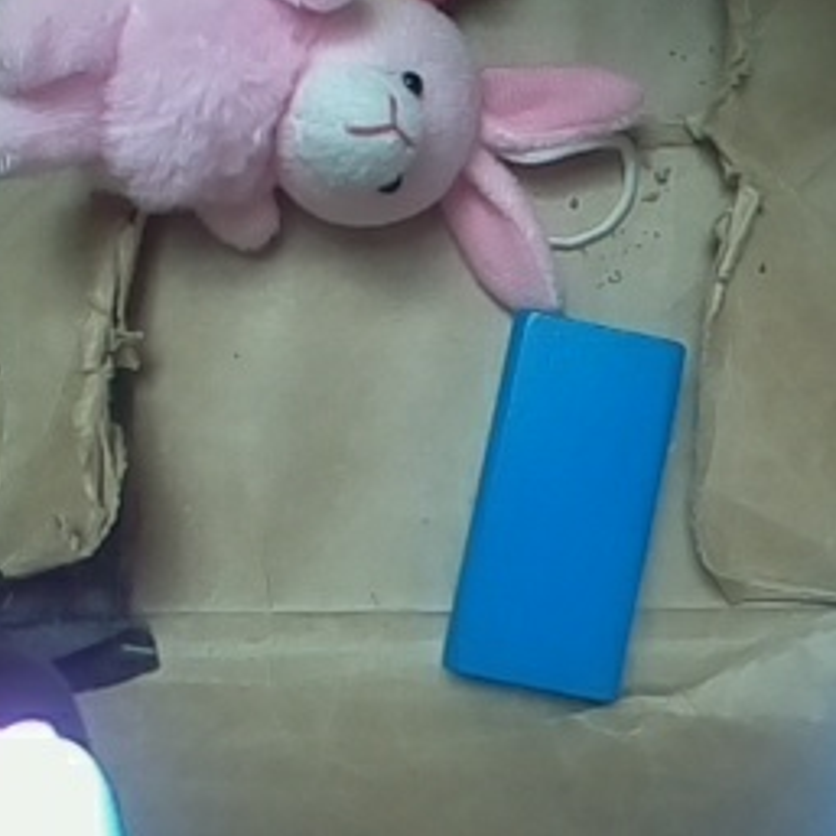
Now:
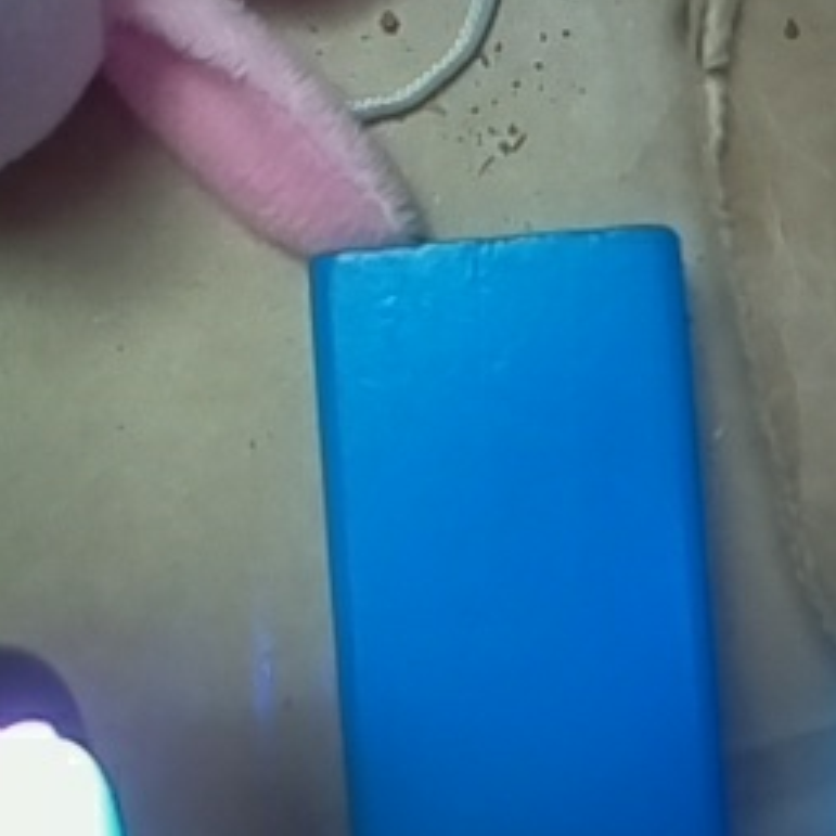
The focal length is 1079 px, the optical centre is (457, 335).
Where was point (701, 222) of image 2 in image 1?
[693, 345]
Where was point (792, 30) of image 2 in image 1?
[762, 269]
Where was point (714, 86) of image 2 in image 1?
[719, 286]
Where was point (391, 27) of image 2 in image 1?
[574, 206]
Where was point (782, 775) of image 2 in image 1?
[658, 616]
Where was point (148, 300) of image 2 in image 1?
[419, 302]
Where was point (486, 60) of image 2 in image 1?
[614, 235]
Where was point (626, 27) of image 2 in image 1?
[685, 241]
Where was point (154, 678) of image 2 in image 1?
[370, 486]
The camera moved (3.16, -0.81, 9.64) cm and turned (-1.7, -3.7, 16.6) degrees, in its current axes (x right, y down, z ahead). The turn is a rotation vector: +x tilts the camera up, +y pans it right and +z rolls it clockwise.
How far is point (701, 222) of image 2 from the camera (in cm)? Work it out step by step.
Same point in image 1: (693, 345)
Lens distortion: small
With the camera's turn undone = (693, 345) rotated by (1.7, 3.7, -16.6) degrees = (755, 234)
Disparity in x = 755 − 701 = 54 px
Pixels from centre = 755 − 457 = 298 px
Depth = (focal length × move right − pixels from centre × move ahead) ÷ disparity = (1079 × 3.16 − 298 × 9.64) ÷ 54 = (3409.64 − 2872.72) ÷ 54 = 536.92 ÷ 54 = 9.9 cm
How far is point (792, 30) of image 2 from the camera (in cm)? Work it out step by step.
Same point in image 1: (762, 269)
Lens distortion: small
With the camera's turn undone = (762, 269) rotated by (1.7, 3.7, -16.6) degrees = (802, 139)
Disparity in y = 139 − 30 = 109 px
Pixels from centre = 139 − 335 = -196 px
Depth = (focal length × move down − pixels from centre × move ahead) ÷ disparity = (1079 × (-0.81) − (-196) × 9.64) ÷ 109 = (-873.99 − (-1889.44)) ÷ 109 = 1015.45 ÷ 109 = 9.3 cm
